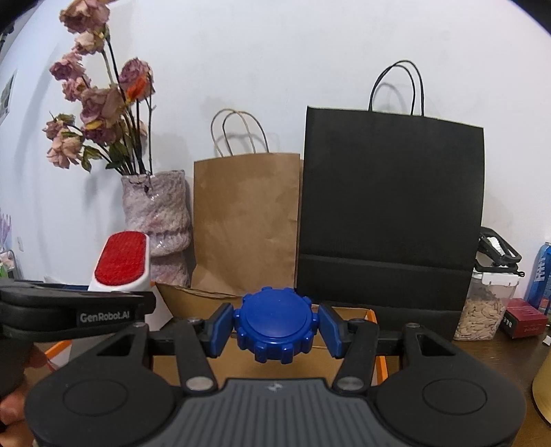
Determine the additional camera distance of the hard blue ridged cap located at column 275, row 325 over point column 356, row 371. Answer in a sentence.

The gap is 2.8 inches.

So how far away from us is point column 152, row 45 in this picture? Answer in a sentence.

Its depth is about 16.6 inches.

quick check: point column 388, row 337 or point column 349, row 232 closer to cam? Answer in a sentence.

It's point column 388, row 337.

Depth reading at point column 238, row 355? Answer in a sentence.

Point column 238, row 355 sits about 12.8 inches away.

